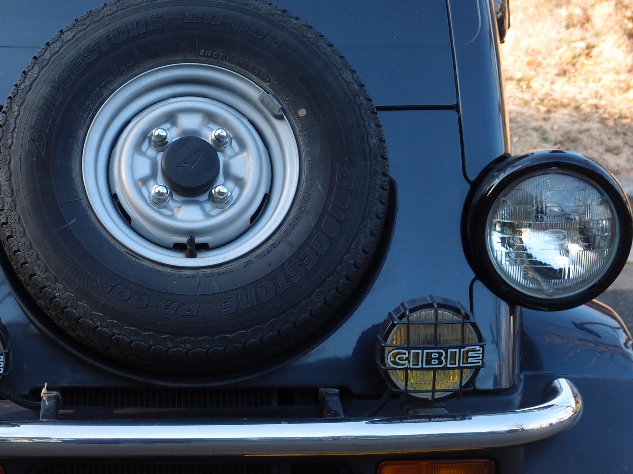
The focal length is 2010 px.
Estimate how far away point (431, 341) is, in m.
2.48
